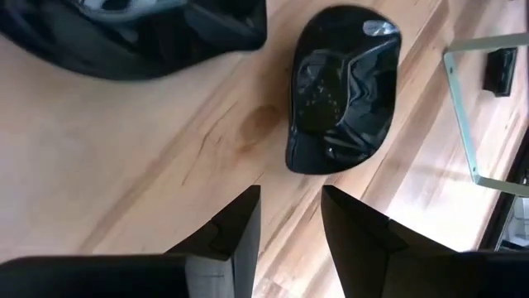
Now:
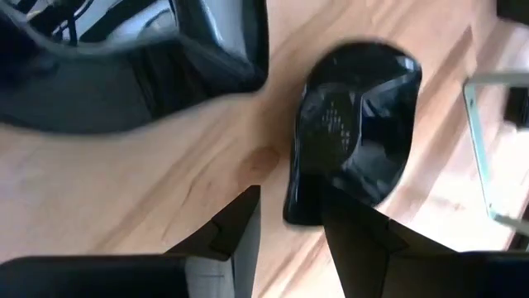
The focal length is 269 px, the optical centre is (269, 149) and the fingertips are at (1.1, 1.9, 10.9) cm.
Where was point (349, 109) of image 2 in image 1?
[337, 72]
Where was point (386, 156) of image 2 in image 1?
[373, 114]
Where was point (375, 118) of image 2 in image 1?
[360, 78]
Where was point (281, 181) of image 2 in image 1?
[282, 137]
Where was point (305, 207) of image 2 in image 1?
[304, 160]
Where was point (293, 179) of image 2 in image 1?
[292, 135]
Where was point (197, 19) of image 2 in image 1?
out of view
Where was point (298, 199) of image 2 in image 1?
[298, 152]
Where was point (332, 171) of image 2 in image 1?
[326, 130]
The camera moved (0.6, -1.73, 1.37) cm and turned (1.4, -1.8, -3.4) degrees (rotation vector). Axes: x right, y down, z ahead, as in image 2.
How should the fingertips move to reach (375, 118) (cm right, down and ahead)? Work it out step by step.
Same point in image 1: (360, 78)
Lens distortion: small
Corrected for the turn = (360, 78) rotated by (-1.4, 1.8, 3.4) degrees = (373, 90)
Parallax in y = 90 - 118 = -28 px
Pixels from centre = 90 - 149 = -59 px
Depth = (focal length * move down - pixels from centre * move ahead) / parallax = (269 * (-1.73) - (-59) * 1.37) / (-28) = (-465.37 - (-80.83)) / (-28) = -384.54 / (-28) = 13.7 cm
Right of the camera = (x - centre x) * depth / focal length = (375 - 269) * 13.7 / 269 = 5.4 cm
Down from the camera = (y - centre y) * depth / focal length = (118 - 149) * 13.7 / 269 = -1.6 cm
Offset = (right, down, depth) - fingertips = (5.4, -1.6, 13.7) - (1.1, 1.9, 10.9) = (4.3, -3.5, 2.8) cm
Between the fingers? no
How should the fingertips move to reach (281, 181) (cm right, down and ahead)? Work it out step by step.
Same point in image 1: (282, 137)
Lens distortion: small
Corrected for the turn = (282, 137) rotated by (-1.4, 1.8, 3.4) degrees = (291, 145)
Parallax in y = 145 - 181 = -36 px
Pixels from centre = 145 - 149 = -4 px
Depth = (focal length * move down - pixels from centre * move ahead) / parallax = (269 * (-1.73) - (-4) * 1.37) / (-36) = (-465.37 - (-5.48)) / (-36) = -459.89 / (-36) = 12.8 cm
Right of the camera = (x - centre x) * depth / focal length = (281 - 269) * 12.8 / 269 = 0.6 cm
Down from the camera = (y - centre y) * depth / focal length = (181 - 149) * 12.8 / 269 = 1.5 cm
Offset = (right, down, depth) - fingertips = (0.6, 1.5, 12.8) - (1.1, 1.9, 10.9) = (-0.5, -0.4, 1.9) cm
Between the fingers? no
